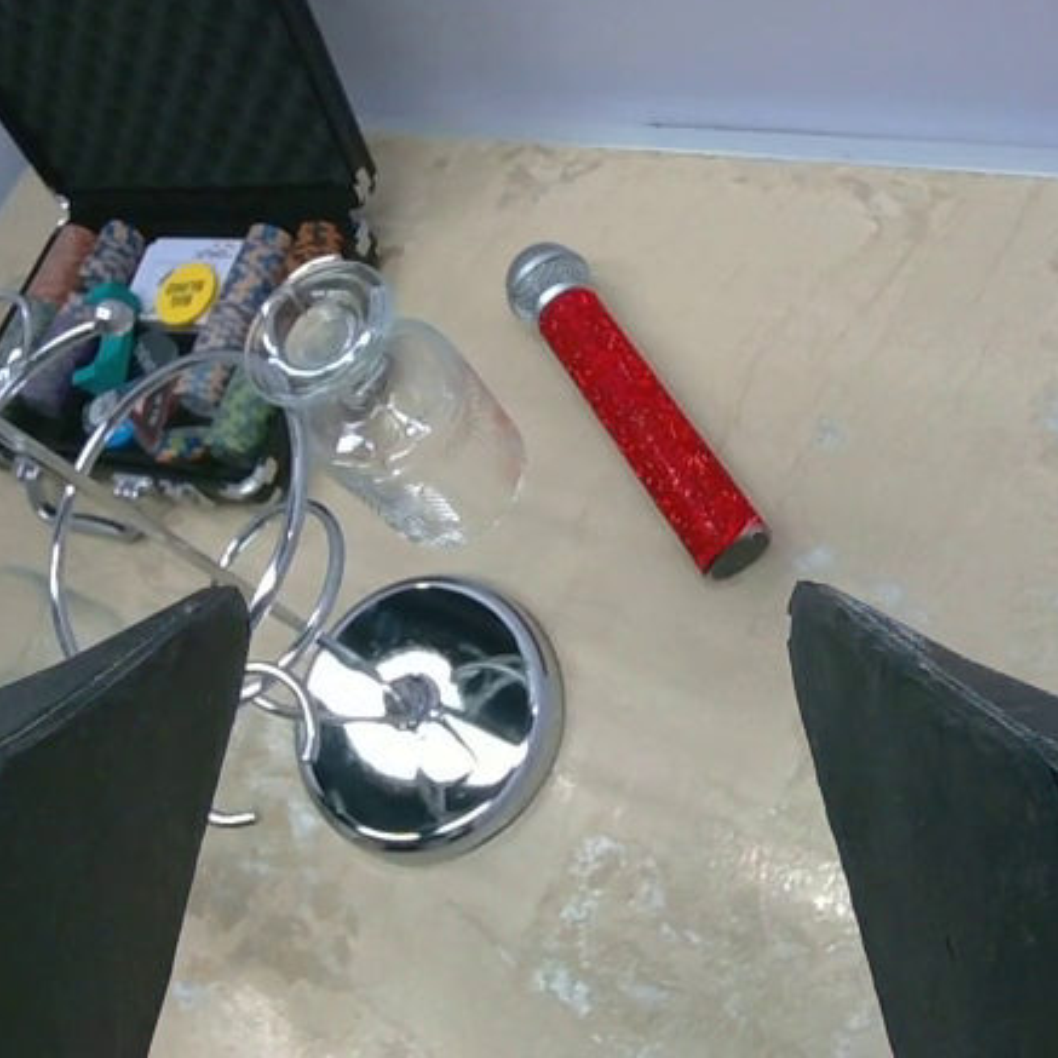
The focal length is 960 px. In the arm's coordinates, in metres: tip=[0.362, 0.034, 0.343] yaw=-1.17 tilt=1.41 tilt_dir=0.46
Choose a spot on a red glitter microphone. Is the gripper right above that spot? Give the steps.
Red glitter microphone: at (645, 410)
Where the gripper would land: (770, 882)
Offset right in the picture ~ -0.030 m
Offset up in the picture ~ 0.228 m
Picture right, in the arm's axes = (cos(yaw), sin(yaw)) = (cos(-1.17), sin(-1.17)) = (0.390, -0.921)
Picture up, in the arm's axes = (-sin(yaw), cos(yaw)) = (0.921, 0.390)
Move = offset right * picture right + offset up * picture up = -0.030 * (0.390, -0.921) + 0.228 * (0.921, 0.390) = (0.198, 0.117) m
Target = tip + move = (0.362, 0.034) + (0.198, 0.117) = (0.560, 0.151) m
Distance to move = sqrt(0.198**2 + 0.117**2) = 0.230 m
Lined up (within 0.02 m)? 0.230 >= 0.02, so no
